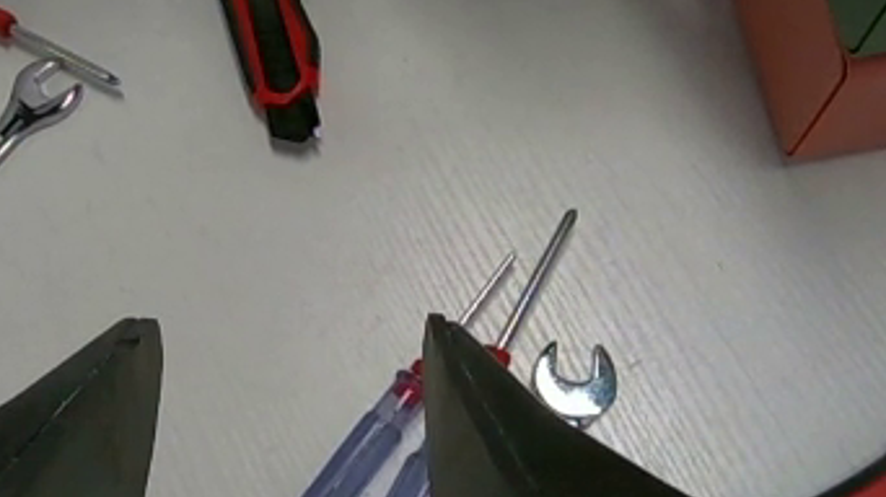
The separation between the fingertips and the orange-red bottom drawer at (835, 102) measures 255 mm.
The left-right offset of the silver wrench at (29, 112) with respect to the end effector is 123 mm left.
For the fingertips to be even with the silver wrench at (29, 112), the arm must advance 227 mm.
